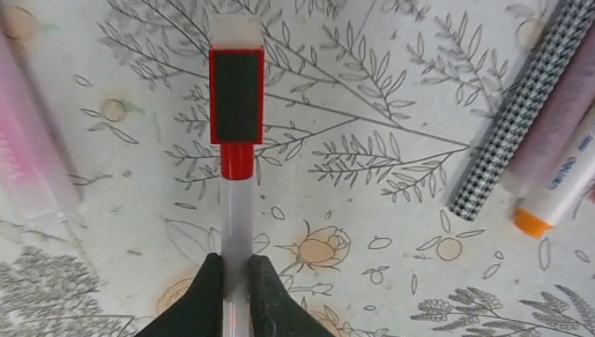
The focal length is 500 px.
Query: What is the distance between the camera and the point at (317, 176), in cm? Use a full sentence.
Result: Relative to the camera, the point at (317, 176) sits at a depth of 18.1 cm.
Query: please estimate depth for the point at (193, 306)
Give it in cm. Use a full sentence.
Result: The point at (193, 306) has a depth from the camera of 9.8 cm.
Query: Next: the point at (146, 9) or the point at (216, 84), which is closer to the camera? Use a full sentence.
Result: Between the point at (146, 9) and the point at (216, 84), the one closer to the camera is the point at (216, 84).
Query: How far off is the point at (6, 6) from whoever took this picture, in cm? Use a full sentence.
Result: Looking through the camera, the point at (6, 6) is about 16.2 cm away.
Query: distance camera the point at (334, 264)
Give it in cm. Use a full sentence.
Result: Looking through the camera, the point at (334, 264) is about 19.0 cm away.
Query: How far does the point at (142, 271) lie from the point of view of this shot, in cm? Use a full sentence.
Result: In this image, the depth of the point at (142, 271) is roughly 18.8 cm.
